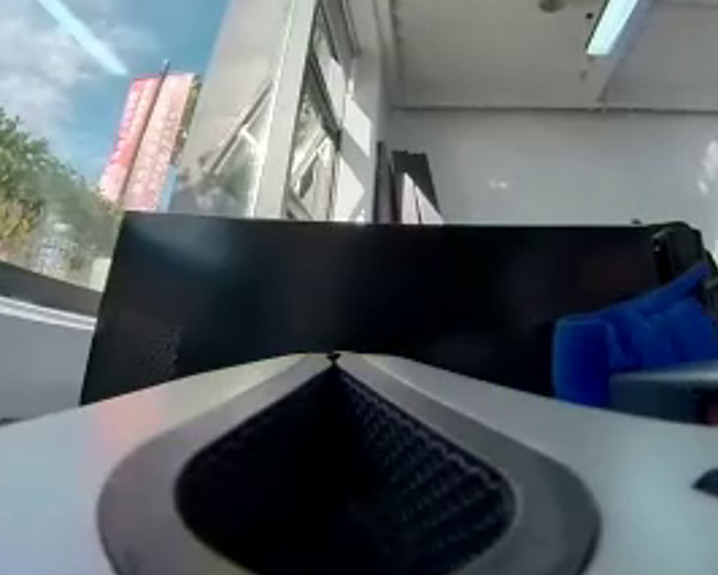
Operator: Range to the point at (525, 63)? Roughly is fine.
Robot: About 123 in
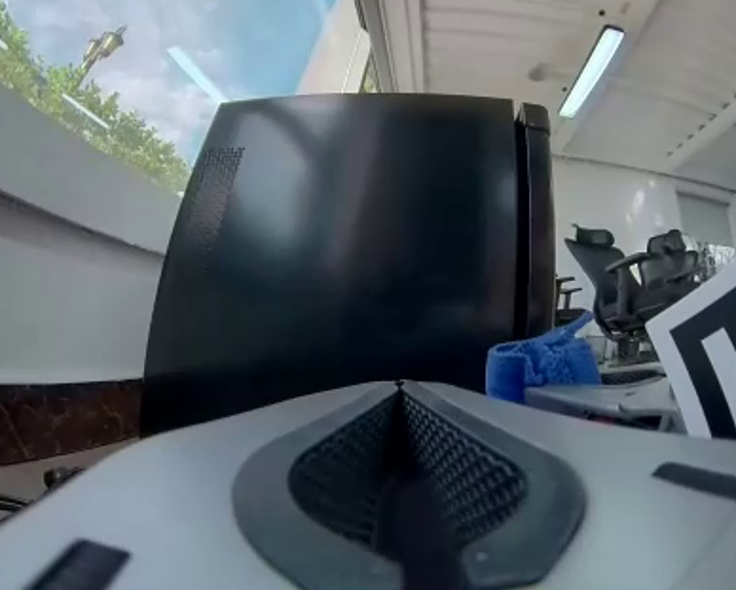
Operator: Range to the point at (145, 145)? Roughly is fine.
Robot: About 26 in
